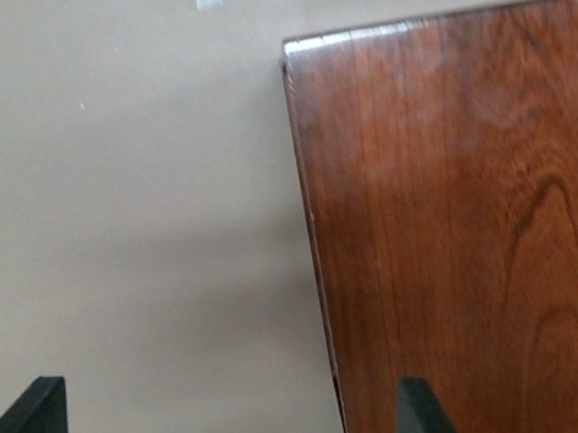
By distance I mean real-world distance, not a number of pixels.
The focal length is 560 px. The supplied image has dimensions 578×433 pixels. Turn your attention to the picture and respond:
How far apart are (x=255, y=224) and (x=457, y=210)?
25.5 cm

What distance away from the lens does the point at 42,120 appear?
0.547 meters

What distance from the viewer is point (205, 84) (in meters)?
0.546

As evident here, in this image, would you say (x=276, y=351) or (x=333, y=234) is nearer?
(x=333, y=234)

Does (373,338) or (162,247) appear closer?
(373,338)

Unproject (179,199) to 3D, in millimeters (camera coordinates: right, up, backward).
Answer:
(-112, 17, -570)

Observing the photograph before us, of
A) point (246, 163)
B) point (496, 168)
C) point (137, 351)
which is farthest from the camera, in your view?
point (137, 351)

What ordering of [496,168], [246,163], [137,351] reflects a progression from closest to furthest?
[496,168] → [246,163] → [137,351]

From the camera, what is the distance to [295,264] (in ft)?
1.932

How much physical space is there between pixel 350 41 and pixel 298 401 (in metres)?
0.419

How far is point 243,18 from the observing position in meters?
0.533

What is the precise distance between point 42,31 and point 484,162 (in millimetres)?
429

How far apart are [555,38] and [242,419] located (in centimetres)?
48.5

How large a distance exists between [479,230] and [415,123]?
8.3 centimetres

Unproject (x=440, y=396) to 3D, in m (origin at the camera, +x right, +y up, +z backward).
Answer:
(0.104, -0.123, -0.398)

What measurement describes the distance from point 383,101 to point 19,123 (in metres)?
0.384

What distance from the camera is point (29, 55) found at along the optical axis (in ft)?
1.745

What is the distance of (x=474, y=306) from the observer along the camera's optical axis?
0.384m

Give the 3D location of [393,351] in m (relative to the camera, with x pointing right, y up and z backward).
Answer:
(0.071, -0.091, -0.389)

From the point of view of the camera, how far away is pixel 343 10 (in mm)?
535

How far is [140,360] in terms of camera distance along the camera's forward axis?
606 mm

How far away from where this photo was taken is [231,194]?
1.873 ft

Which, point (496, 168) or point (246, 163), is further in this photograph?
point (246, 163)
